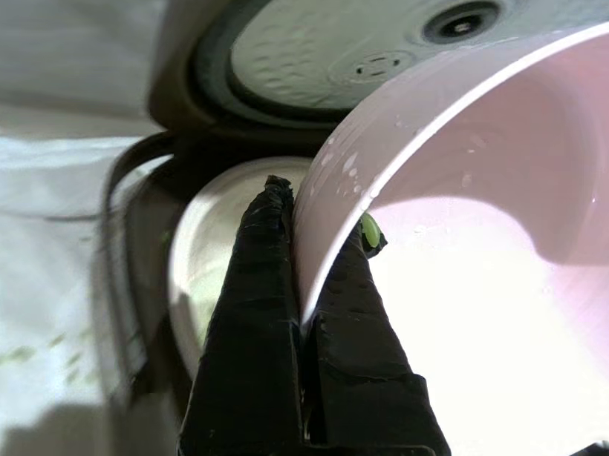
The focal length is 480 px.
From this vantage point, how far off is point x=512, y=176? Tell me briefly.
18 centimeters.
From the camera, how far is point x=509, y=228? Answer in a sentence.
I'd say 18 centimeters.
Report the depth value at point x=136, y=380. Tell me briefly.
24 centimeters.
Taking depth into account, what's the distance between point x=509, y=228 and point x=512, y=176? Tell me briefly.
About 2 centimeters.
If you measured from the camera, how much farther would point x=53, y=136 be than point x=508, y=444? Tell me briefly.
By about 31 centimeters.
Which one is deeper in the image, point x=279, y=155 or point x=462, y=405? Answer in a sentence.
Point x=279, y=155 lies farther out.
